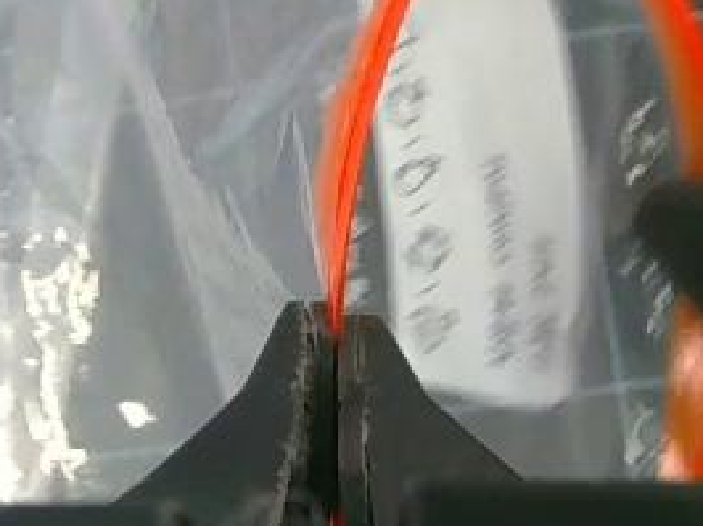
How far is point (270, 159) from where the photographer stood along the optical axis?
31.7 centimetres

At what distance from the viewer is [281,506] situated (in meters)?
0.083

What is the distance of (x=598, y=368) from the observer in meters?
0.305

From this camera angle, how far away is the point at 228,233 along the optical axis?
12.52 inches

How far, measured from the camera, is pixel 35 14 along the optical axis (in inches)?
13.02

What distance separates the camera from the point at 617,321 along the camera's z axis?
0.301 meters

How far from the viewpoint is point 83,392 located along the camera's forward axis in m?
0.332

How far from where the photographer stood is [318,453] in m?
0.105

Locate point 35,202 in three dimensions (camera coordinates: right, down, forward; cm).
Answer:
(-10.1, -2.0, 33.2)

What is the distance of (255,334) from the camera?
31.6cm
